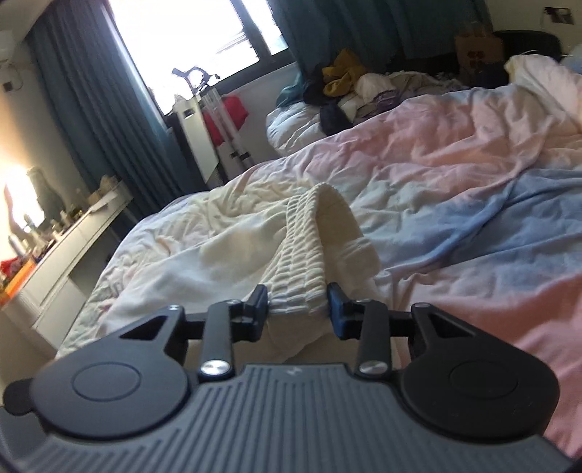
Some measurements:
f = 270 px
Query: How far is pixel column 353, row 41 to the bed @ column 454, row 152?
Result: ~128.8 cm
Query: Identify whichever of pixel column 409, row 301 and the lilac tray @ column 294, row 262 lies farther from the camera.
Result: I can't find the lilac tray in this picture.
